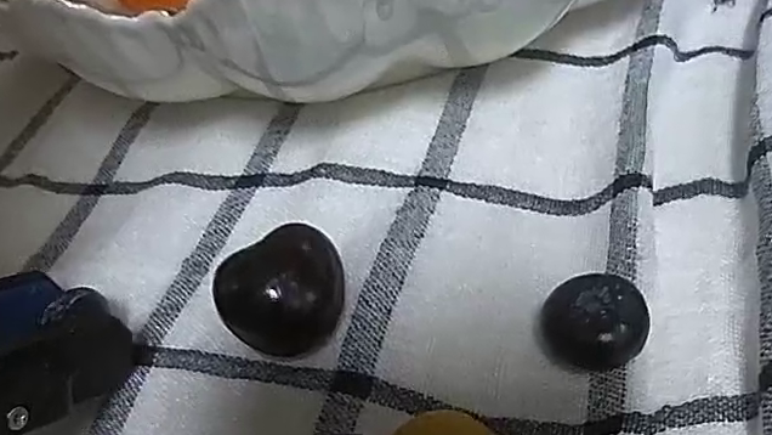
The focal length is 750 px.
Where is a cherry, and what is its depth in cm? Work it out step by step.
Position in the image: (279, 289)
Endpoints: (228, 329), (342, 262)
Size in the image = √((342 − 228)² + (329 − 262)²) = 132 px
Physical size ≈ 2.9 cm
Depth = focal length × physical size / size in the image = 750 × 2.9 / 132 = 16.5 cm
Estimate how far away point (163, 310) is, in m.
0.18
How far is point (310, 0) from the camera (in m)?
0.15
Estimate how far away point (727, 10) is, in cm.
23.8
